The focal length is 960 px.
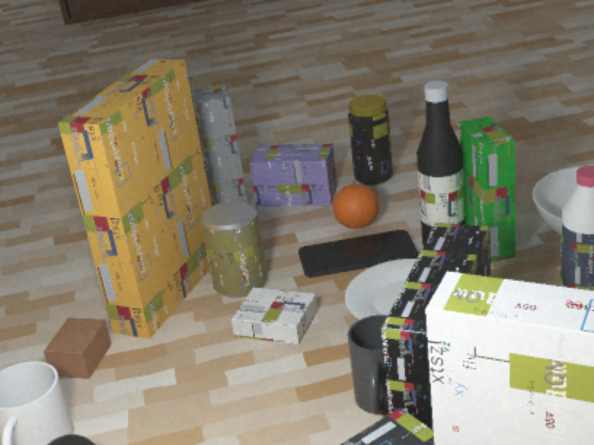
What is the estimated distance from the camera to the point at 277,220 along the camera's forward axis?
4.749ft

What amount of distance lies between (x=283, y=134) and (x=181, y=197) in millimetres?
501

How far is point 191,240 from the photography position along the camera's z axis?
4.230 feet

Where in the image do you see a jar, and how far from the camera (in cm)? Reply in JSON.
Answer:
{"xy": [370, 140], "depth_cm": 146.5}

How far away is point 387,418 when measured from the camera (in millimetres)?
920

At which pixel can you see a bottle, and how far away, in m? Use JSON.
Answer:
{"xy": [440, 163], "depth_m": 1.246}

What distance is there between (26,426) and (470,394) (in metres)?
0.52

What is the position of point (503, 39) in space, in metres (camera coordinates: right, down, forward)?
(0.429, -0.380, 2.013)

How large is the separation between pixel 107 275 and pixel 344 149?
0.58m

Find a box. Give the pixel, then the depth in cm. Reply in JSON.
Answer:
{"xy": [79, 348], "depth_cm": 114.5}

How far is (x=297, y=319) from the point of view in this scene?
116.5cm

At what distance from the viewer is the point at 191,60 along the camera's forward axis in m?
2.14

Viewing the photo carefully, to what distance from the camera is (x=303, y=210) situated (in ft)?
4.81

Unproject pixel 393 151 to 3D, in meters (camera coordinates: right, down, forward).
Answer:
(0.161, -0.117, 1.606)

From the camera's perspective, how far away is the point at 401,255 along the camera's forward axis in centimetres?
130.3

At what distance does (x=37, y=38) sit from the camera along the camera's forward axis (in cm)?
242.4
